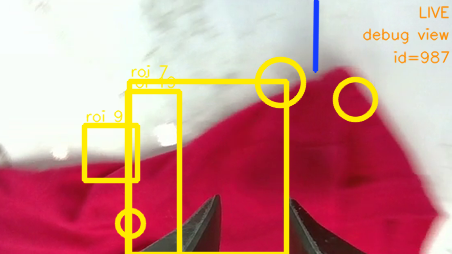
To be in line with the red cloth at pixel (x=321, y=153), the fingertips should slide 3.8 cm right.
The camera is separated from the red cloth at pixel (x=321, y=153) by 17.5 cm.
